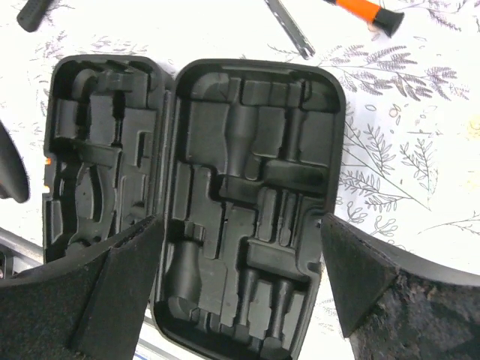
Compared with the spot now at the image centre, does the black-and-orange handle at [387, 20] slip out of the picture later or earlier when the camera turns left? earlier
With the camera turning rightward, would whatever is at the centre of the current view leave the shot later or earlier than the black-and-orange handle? earlier
